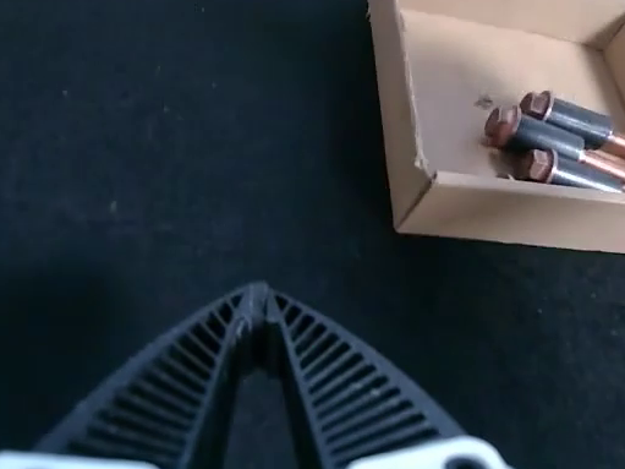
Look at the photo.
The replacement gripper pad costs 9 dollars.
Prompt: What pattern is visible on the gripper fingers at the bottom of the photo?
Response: Rows of parallel ribs

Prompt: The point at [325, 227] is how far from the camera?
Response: Around 228 millimetres

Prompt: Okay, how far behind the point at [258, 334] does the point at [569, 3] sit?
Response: Around 200 millimetres

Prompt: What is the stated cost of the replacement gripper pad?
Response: The replacement gripper pad costs 9 dollars.

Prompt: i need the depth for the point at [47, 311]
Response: Around 186 millimetres

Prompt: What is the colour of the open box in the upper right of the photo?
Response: The open box is light brown.

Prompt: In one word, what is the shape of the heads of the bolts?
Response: Hexagonal

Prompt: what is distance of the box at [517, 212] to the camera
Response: Around 229 millimetres

